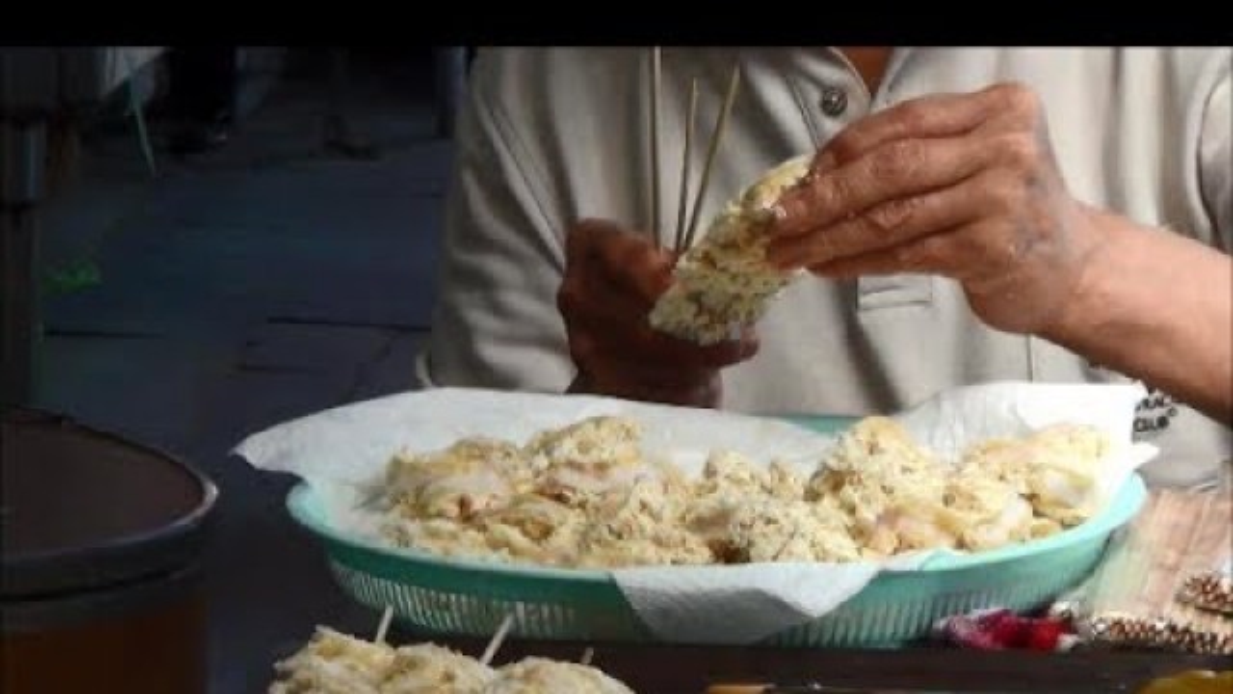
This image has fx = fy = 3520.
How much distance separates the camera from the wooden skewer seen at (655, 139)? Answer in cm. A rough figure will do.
roughly 202 centimetres
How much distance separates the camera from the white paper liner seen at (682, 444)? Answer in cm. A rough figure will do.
roughly 176 centimetres
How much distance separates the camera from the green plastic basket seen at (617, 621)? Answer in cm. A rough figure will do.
roughly 150 centimetres
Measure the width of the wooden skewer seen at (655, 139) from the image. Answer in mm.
roughly 3 millimetres
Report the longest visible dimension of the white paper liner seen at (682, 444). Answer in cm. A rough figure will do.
roughly 43 centimetres
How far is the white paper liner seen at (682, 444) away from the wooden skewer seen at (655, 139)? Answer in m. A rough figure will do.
roughly 0.32 metres
